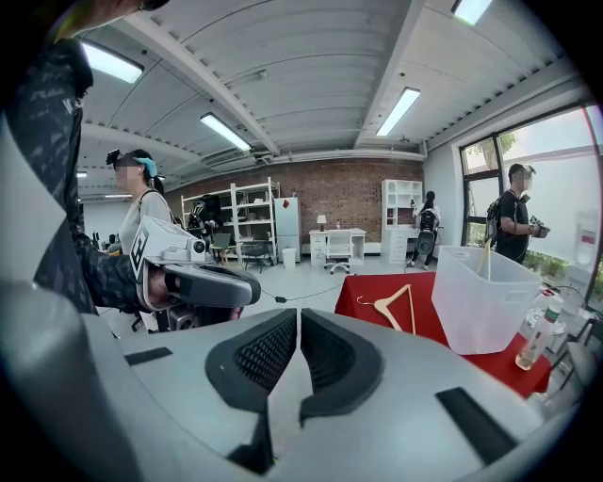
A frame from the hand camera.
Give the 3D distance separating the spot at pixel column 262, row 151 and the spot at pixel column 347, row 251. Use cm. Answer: It's about 335.3 cm.
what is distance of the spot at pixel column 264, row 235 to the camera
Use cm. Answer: Somewhere near 342.7 cm.
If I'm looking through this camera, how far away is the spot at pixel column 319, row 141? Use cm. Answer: About 321.3 cm from the camera.
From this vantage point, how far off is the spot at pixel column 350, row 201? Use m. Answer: 3.724 m from the camera.
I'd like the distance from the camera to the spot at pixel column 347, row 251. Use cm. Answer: Roughly 290.3 cm.
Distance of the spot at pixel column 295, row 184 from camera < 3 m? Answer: No
